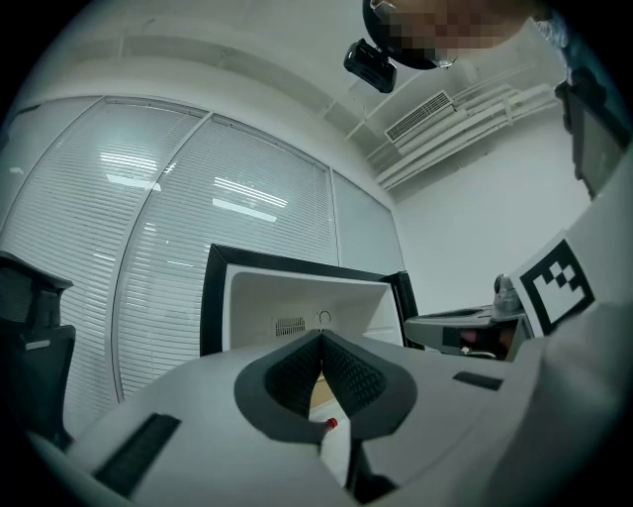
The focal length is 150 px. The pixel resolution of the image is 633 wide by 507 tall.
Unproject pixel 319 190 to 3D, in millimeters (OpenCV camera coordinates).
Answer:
(17, -507, 1125)

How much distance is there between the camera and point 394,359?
0.06 m

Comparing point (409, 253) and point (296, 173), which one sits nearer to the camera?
point (296, 173)

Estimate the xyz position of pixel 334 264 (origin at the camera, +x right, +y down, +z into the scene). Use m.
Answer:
(0.109, 0.066, 0.952)

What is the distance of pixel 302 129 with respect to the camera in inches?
50.16

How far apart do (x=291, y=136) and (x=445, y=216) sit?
187.2cm

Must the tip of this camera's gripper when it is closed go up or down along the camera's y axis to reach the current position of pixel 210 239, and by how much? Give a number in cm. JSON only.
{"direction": "up", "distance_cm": 12.1}

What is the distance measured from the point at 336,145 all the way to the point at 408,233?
1.44 metres

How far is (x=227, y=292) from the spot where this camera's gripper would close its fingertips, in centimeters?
11.1

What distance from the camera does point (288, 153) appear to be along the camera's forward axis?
1.06 m

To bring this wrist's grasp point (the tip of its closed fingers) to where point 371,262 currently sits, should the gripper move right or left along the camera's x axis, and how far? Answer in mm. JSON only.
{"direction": "right", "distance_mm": 444}

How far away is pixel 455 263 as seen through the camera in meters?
1.25

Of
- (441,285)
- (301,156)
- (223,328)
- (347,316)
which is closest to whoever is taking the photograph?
(223,328)

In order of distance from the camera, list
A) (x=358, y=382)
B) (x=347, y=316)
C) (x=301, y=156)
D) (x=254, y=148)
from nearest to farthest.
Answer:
(x=358, y=382)
(x=347, y=316)
(x=254, y=148)
(x=301, y=156)

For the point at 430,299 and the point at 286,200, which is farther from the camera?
the point at 430,299

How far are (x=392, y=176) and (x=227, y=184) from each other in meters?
1.96

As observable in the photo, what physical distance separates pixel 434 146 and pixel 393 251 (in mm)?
1347

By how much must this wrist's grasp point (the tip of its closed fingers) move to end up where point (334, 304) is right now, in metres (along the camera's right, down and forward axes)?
(0.050, 0.116, 0.381)

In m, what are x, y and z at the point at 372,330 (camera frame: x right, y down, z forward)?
(0.153, 0.212, 0.379)

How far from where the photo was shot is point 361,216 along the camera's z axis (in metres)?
1.36

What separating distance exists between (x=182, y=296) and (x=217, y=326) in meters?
0.52

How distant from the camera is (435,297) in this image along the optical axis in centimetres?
133.1

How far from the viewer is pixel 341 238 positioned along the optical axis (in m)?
1.08

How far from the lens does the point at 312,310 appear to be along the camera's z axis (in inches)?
17.36

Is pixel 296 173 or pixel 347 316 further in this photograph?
pixel 296 173

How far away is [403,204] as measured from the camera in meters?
1.91

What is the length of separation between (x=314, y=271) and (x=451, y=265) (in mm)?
1774
